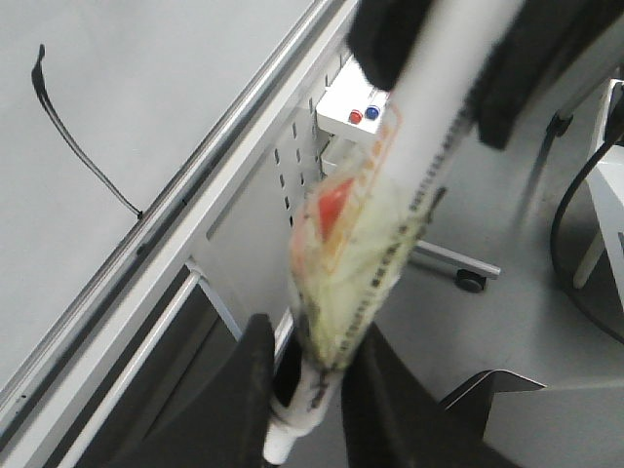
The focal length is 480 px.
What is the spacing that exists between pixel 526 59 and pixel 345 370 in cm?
6.5

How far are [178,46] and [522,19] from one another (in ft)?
0.892

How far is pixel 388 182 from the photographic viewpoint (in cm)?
7.9

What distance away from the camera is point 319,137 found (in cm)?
60.5

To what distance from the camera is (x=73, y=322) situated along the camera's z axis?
0.294 m

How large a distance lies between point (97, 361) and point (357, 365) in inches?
11.33

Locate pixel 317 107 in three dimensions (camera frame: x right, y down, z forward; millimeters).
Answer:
(5, -124, 557)

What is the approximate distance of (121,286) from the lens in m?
0.326

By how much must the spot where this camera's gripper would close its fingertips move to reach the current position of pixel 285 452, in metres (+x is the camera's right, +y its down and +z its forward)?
(-0.006, 0.025, 0.001)

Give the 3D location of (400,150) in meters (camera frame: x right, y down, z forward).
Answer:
(0.014, -0.010, 0.076)

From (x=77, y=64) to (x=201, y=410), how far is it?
218 millimetres

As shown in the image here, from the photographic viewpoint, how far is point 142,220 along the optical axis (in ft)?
1.058

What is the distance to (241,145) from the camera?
1.381 ft

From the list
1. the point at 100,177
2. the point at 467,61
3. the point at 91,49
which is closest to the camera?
the point at 467,61

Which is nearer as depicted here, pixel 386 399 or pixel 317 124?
pixel 386 399

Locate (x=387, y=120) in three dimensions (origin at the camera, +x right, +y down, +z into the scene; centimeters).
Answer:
(1.2, -1.5, 7.7)

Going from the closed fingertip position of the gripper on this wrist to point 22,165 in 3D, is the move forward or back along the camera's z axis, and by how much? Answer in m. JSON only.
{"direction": "forward", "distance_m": 0.114}

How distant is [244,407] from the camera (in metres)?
0.075

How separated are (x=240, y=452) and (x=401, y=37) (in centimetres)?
6.2

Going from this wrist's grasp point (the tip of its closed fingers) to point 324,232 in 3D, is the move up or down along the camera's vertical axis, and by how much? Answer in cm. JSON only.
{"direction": "up", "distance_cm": 3.0}

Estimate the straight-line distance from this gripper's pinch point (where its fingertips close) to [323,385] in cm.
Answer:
1.4

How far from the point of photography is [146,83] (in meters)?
0.285

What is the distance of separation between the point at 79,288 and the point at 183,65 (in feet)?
0.500

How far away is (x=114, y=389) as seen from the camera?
0.373 metres

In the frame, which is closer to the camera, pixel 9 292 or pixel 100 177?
pixel 9 292

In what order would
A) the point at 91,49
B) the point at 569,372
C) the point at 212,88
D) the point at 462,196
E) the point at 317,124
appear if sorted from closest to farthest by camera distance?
the point at 91,49, the point at 212,88, the point at 317,124, the point at 569,372, the point at 462,196

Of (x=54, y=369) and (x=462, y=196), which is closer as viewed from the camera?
(x=54, y=369)
